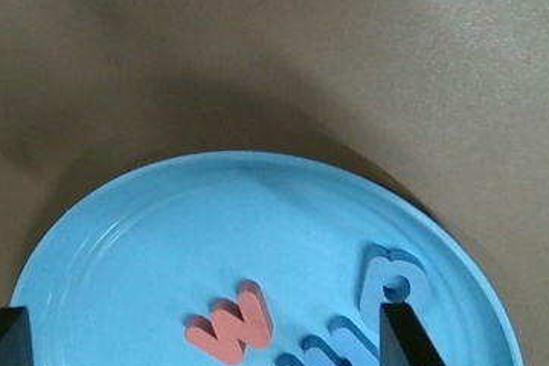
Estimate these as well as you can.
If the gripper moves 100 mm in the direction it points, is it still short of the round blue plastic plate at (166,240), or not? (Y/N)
N
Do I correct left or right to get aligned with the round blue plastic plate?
left
